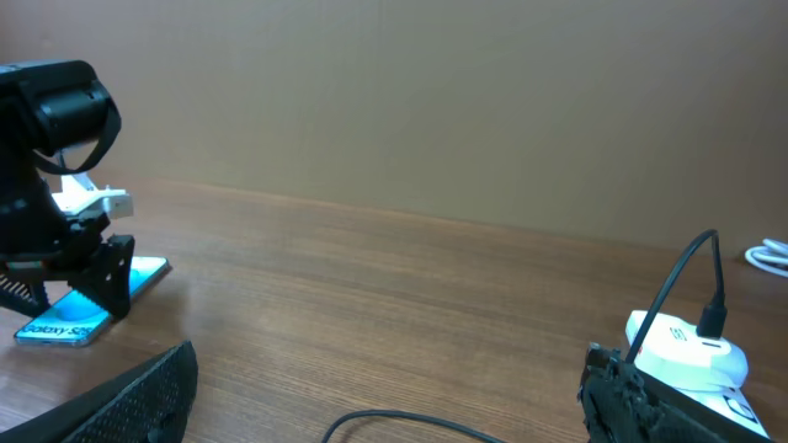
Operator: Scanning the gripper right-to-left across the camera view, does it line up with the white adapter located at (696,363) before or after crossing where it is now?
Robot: Before
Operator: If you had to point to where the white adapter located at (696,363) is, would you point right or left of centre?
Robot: Right
